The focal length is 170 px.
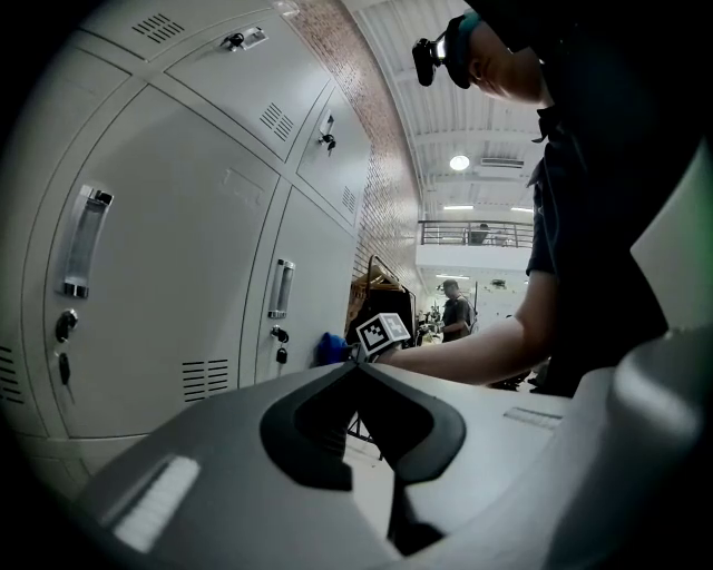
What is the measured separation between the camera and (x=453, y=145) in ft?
10.006

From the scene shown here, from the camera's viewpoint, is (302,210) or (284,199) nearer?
(284,199)

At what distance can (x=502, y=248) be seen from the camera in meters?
3.556

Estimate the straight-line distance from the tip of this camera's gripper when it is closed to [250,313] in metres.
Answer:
0.216

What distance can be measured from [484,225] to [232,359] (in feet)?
18.288

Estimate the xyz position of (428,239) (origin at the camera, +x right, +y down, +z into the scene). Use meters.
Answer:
(2.123, -1.296, 4.709)

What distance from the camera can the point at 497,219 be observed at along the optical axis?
3.920 m

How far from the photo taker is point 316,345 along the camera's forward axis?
394 mm

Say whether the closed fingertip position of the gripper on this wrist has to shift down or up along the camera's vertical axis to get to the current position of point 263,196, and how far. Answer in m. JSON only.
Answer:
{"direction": "up", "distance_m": 0.196}

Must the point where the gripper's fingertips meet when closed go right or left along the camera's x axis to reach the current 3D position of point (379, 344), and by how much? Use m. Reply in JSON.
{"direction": "right", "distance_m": 0.036}

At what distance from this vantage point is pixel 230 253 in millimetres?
201

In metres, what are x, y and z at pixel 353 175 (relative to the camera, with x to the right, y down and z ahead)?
(-0.011, -0.357, 0.500)

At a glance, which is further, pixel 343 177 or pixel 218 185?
pixel 343 177

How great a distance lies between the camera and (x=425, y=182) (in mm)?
4229

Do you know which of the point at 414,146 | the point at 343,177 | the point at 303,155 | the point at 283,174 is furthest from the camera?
the point at 414,146

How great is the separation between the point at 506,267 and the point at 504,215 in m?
1.725

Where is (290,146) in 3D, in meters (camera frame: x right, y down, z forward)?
(-0.132, -0.271, 0.265)

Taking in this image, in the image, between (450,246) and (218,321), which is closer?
(218,321)

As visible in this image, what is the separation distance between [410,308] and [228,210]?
56.18 inches

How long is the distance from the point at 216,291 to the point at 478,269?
16.317 feet

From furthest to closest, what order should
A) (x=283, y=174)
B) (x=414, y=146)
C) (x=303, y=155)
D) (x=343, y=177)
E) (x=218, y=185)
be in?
1. (x=414, y=146)
2. (x=343, y=177)
3. (x=303, y=155)
4. (x=283, y=174)
5. (x=218, y=185)

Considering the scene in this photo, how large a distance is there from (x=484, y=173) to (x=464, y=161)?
26.42 inches

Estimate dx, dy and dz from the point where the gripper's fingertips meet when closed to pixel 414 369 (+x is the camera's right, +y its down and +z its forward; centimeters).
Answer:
(10.2, 11.0, 18.0)

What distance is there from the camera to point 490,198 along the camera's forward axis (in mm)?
3816

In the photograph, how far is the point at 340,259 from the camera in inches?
18.17

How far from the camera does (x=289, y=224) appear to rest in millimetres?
292

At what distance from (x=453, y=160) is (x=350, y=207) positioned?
4.805 meters
